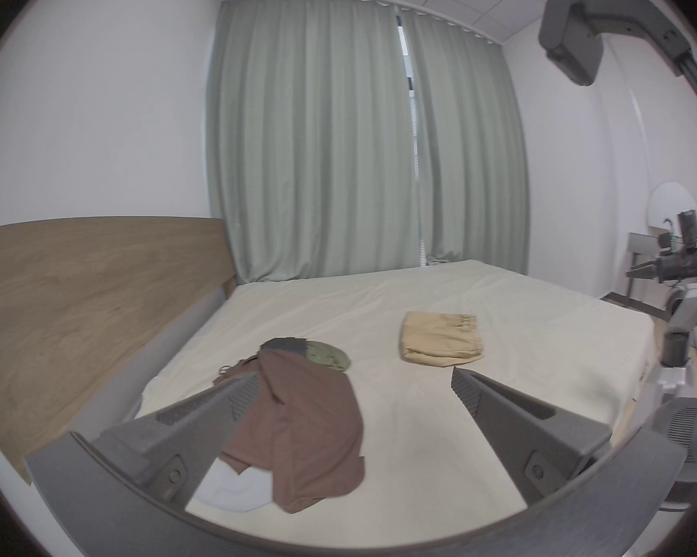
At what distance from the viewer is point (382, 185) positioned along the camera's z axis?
55.76 inches

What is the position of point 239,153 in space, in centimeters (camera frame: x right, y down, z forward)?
(-73.3, -82.8, 114.3)

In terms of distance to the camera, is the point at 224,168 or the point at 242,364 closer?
the point at 242,364

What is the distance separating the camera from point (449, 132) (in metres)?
1.34

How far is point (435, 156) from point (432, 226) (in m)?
0.57

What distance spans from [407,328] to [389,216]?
3.455 feet

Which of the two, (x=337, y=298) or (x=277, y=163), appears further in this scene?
(x=277, y=163)

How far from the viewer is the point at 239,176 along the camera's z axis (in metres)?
1.19

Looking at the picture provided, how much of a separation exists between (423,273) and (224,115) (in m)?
1.76

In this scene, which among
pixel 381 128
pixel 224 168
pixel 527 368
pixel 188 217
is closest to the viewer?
pixel 527 368

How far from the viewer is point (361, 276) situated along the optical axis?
1.45 m

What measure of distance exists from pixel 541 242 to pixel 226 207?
2808mm

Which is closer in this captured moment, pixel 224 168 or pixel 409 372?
pixel 409 372

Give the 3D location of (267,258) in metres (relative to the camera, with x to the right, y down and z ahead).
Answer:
(-0.567, -0.142, 1.395)

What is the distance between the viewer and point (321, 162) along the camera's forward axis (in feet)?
4.31

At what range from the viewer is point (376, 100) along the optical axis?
48.30 inches

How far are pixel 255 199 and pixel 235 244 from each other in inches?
13.34

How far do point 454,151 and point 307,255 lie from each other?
144.7cm

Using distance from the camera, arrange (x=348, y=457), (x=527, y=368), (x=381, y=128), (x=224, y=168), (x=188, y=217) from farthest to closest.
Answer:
1. (x=381, y=128)
2. (x=224, y=168)
3. (x=188, y=217)
4. (x=527, y=368)
5. (x=348, y=457)

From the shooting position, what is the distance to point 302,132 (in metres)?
1.20

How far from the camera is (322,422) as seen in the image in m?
0.34

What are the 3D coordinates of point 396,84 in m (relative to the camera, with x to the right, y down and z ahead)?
(0.373, -1.522, 1.203)

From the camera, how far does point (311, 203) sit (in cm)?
134.9
